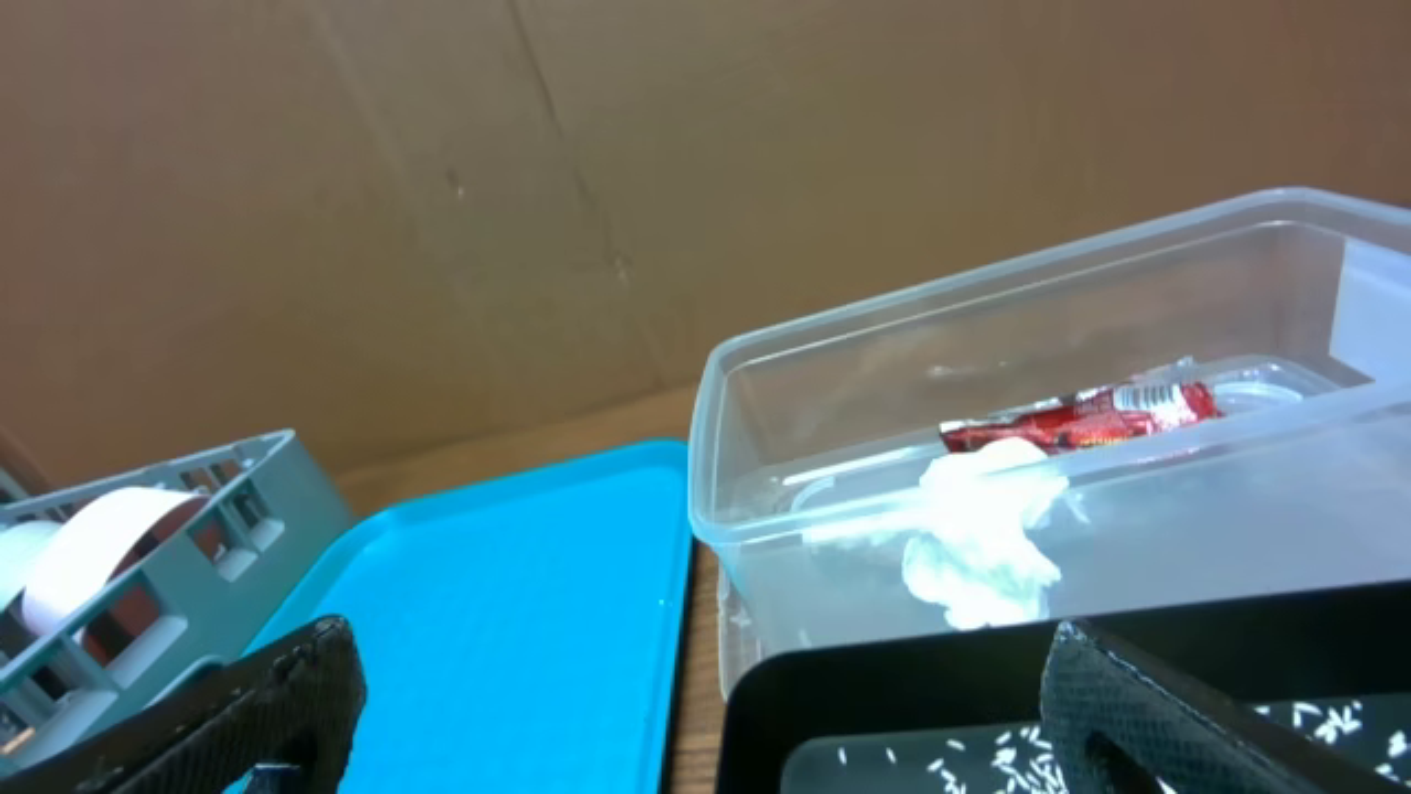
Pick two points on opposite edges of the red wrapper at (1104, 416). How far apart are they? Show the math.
Physical size ≈ 13.4 cm
Endpoints: (950, 450), (1211, 393)
Size in pixels = sqrt((1211 - 950)^2 + (450 - 393)^2) = 267 px
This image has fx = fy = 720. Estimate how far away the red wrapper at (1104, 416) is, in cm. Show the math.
Depth = focal length * physical size / size in pixels = 720 * 13.4 / 267 = 36.1 cm
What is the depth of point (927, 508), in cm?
24.3
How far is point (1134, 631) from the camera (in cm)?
24.7
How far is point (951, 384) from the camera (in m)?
0.41
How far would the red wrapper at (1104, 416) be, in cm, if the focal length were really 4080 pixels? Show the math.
Depth = focal length * physical size / size in pixels = 4080 * 13.4 / 267 = 204.8 cm
